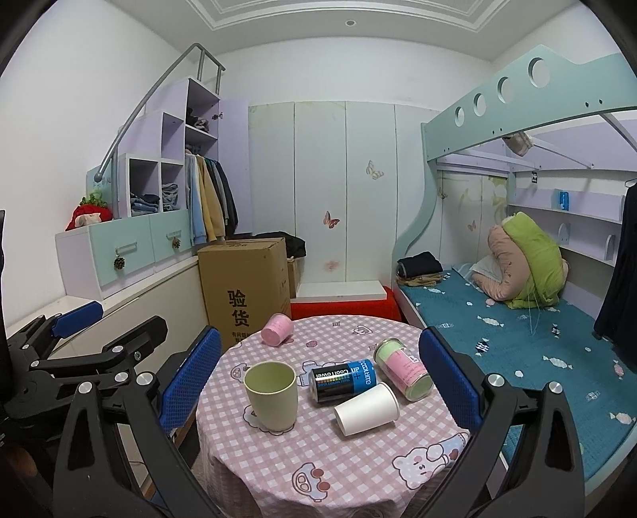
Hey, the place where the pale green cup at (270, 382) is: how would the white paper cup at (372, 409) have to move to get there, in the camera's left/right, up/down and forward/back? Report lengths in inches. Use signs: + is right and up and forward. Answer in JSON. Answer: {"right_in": -6.2, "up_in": 0.8, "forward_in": 2.0}
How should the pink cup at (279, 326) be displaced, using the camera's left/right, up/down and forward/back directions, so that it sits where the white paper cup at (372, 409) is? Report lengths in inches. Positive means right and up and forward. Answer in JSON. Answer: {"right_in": 6.9, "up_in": -2.2, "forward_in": -11.0}
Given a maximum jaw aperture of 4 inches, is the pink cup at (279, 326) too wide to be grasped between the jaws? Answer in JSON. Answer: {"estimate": false}
